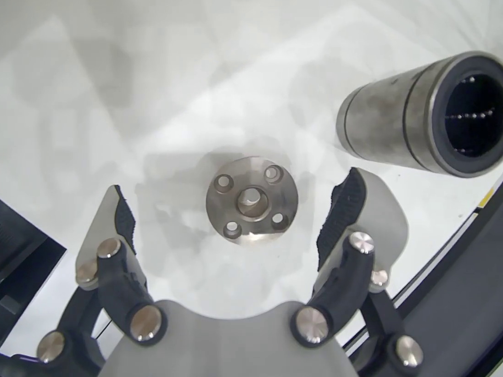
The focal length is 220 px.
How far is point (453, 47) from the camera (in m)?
0.143
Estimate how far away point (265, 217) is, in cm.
11.8
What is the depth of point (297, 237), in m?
0.167
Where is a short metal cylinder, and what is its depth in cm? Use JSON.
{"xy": [416, 122], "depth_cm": 8.7}
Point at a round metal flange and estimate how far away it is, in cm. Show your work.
Pixel: (252, 196)
Edges: (245, 158), (258, 240)
Span in pixels = √((258 - 245)² + (240 - 158)²) = 83 px
Actual span ≈ 4.6 cm
Distance = focal length × actual span / span in pixels = 220 × 4.6 / 83 = 12.2 cm
